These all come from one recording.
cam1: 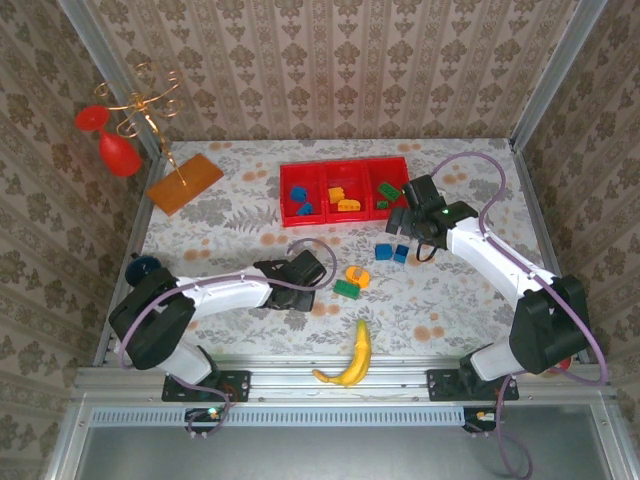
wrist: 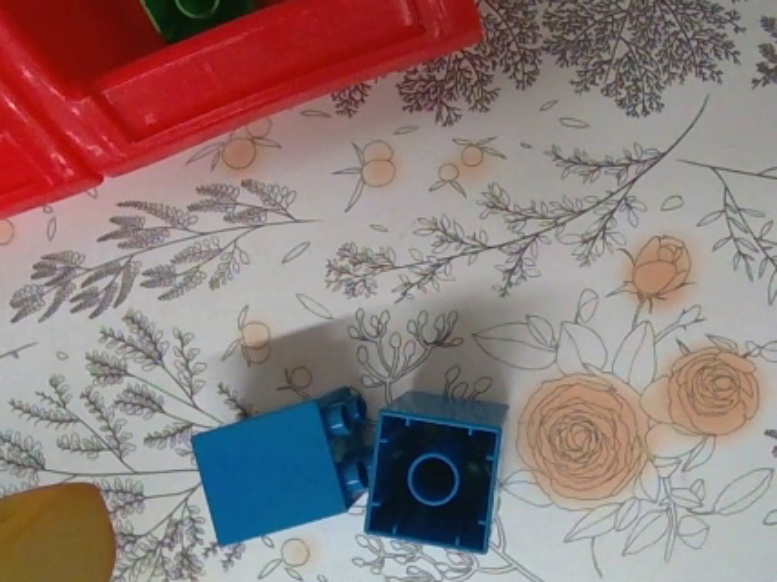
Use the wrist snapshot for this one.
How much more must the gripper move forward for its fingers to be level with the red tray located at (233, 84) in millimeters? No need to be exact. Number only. 129
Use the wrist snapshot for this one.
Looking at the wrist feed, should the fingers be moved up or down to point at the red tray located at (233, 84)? up
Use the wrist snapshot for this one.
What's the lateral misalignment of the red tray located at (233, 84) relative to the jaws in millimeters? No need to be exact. 62 left
